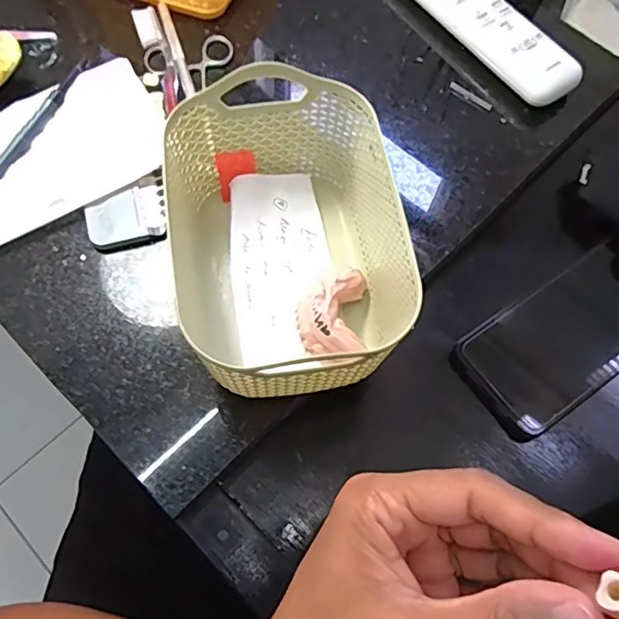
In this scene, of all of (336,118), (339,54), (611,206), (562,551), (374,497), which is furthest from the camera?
(339,54)

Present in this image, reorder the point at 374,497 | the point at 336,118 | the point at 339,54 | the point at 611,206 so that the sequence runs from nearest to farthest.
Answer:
the point at 374,497
the point at 336,118
the point at 611,206
the point at 339,54

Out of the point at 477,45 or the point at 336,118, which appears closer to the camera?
the point at 336,118

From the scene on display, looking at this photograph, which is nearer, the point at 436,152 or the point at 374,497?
the point at 374,497

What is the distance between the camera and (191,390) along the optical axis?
325 millimetres

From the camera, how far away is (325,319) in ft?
1.031

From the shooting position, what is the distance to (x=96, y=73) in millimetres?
414

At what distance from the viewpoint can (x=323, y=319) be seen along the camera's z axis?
12.38 inches

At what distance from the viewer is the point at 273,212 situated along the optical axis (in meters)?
0.363

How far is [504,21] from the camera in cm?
43.2

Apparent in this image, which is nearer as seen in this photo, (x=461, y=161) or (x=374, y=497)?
(x=374, y=497)

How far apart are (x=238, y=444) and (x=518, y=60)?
33.9cm

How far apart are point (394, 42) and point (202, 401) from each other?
1.051 feet

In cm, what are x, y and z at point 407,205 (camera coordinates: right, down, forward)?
(6.7, -7.1, 38.8)

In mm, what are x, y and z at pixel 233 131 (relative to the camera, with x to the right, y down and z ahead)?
(-47, -107, 339)

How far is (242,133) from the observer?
34.2 cm

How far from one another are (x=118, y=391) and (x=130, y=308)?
0.179ft

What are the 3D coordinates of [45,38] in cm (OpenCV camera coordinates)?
(-20.6, -21.0, 43.4)

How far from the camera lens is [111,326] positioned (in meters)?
0.340

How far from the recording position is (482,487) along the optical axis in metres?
0.177

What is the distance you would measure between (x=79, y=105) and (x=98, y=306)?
0.168 meters

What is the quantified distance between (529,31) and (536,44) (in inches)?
0.55

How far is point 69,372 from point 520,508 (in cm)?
26.3
